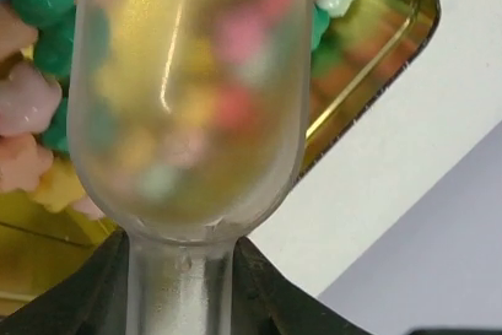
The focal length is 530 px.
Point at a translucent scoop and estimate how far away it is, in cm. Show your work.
Pixel: (193, 55)
Opposite edges: (78, 170), (292, 179)
Span in pixels = sqrt((292 - 78)**2 + (179 - 170)**2) = 214 px
True span ~ 5.2 cm
Depth = focal length * true span / span in pixels = 530 * 5.2 / 214 = 12.9 cm
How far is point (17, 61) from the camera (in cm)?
15.3
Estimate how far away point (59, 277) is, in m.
0.181
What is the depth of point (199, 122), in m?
0.124
